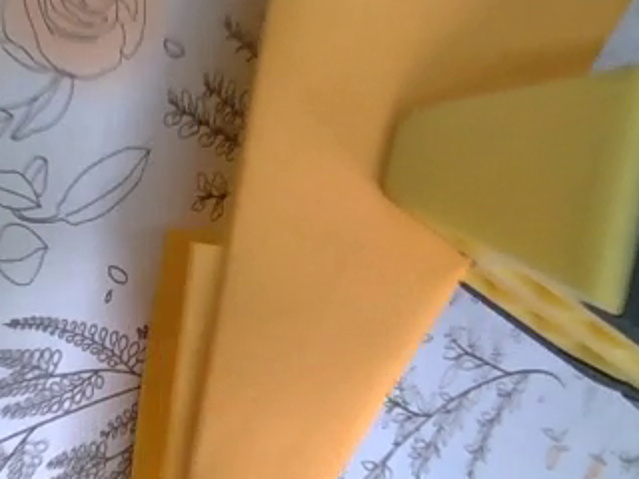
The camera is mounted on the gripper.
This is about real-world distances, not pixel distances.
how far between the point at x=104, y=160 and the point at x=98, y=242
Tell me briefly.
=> Close to 1.4 cm.
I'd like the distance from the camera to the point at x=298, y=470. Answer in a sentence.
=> It's roughly 12.8 cm from the lens.
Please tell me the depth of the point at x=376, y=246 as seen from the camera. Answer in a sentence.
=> The depth is 12.9 cm.
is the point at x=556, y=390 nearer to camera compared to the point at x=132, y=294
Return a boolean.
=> false
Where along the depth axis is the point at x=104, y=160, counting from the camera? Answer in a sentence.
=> That's 12.5 cm.
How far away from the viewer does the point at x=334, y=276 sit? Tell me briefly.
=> 12.7 cm or so.
